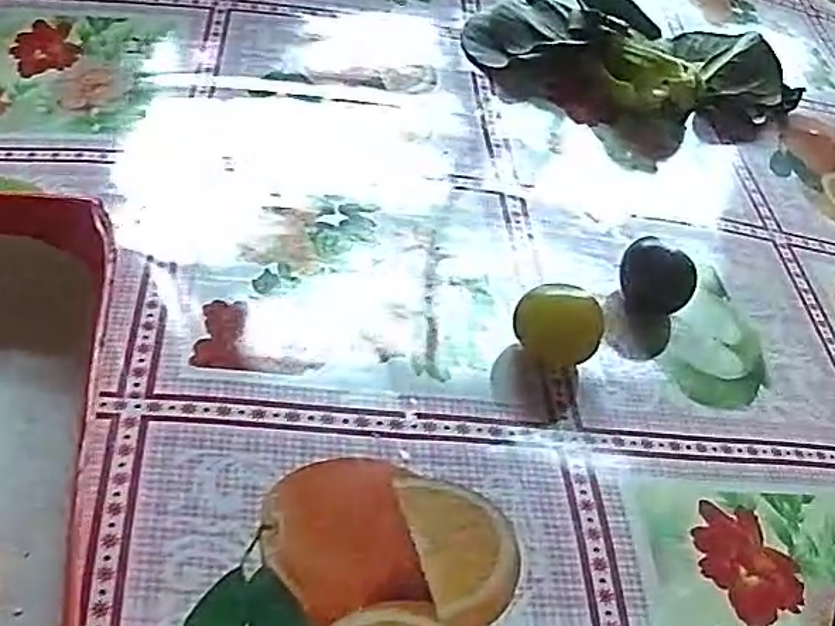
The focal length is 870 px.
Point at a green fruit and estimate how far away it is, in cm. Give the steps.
Position in the image: (561, 325)
Endpoints: (513, 326), (603, 326)
Apparent span = 603 - 513 = 90 px
Physical span ≈ 2.7 cm
Depth = focal length × physical span / apparent span = 870 × 2.7 / 90 = 26.1 cm
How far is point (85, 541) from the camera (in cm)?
20.1
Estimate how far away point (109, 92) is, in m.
0.329
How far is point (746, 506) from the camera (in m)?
0.245
